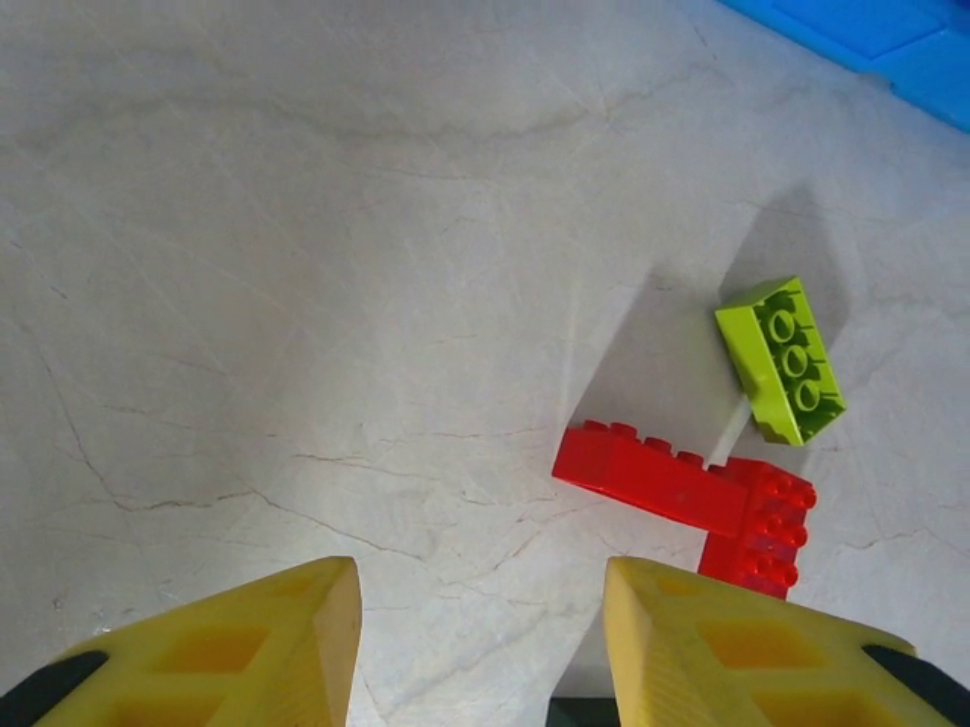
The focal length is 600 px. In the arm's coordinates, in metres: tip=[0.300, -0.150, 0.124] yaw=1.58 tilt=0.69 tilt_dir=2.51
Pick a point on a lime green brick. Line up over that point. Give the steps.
Lime green brick: at (781, 361)
Going straight down, the gripper lands at: (332, 502)
Gap right in the image ≈ 0.175 m
Gap up in the image ≈ 0.047 m
Image right, in the arm's axes = (cos(yaw), sin(yaw)) = (cos(1.58), sin(1.58)) = (-0.009, 1.000)
Image up, in the arm's axes = (-sin(yaw), cos(yaw)) = (-1.000, -0.009)
Move = gap right × image right + gap up × image up = 0.175 × (-0.009, 1.000) + 0.047 × (-1.000, -0.009) = (-0.049, 0.175) m
Goal = tip + move = (0.300, -0.150) + (-0.049, 0.175) = (0.251, 0.025) m
Distance to move = √((-0.049)² + 0.175²) = 0.182 m
Lined up before moving (within 0.02 m)? 0.182 ≥ 0.02, so no
